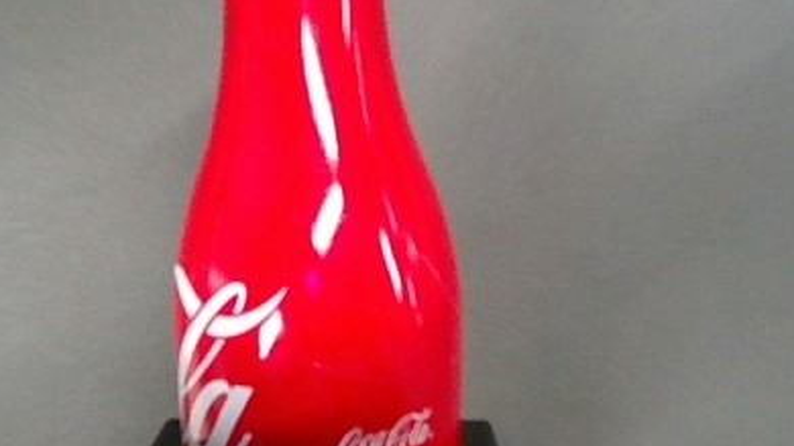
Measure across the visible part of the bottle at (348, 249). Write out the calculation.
True size ≈ 4.5 cm
Edges: (180, 249), (450, 249)
Apparent size = 450 - 180 = 270 px
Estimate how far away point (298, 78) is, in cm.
12.2
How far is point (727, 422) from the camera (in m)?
0.273
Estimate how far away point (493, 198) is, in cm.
25.9
